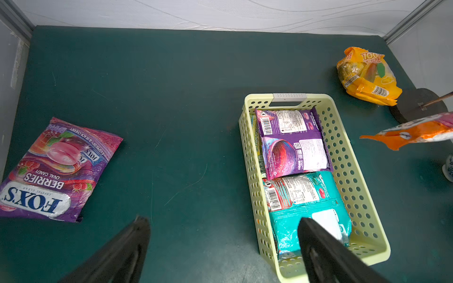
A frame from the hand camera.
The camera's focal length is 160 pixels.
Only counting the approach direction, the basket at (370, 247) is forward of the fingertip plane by 0.102m.
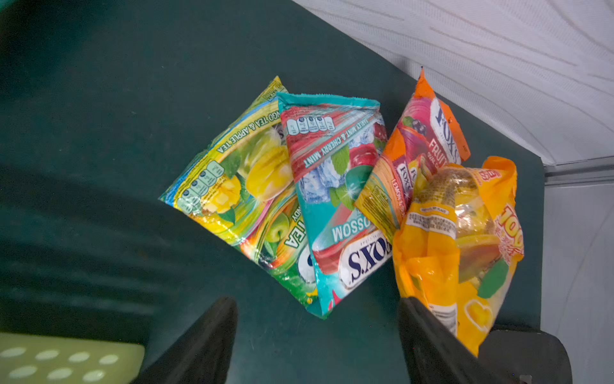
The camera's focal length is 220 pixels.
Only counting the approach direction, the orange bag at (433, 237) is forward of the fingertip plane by 0.074m.
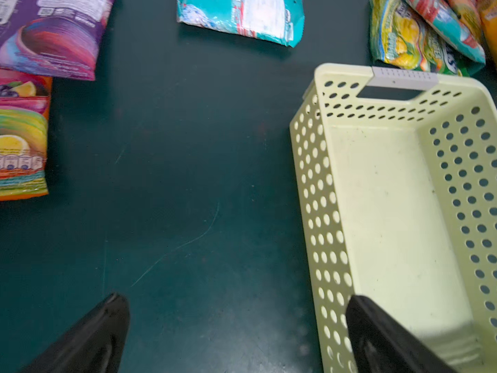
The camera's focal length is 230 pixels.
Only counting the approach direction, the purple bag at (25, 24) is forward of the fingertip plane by 0.207m.
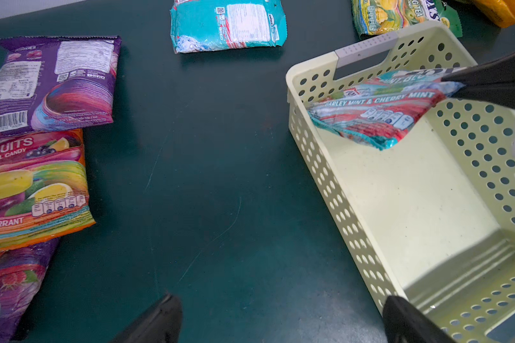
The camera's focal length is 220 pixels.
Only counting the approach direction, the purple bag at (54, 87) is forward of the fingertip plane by 0.217m.
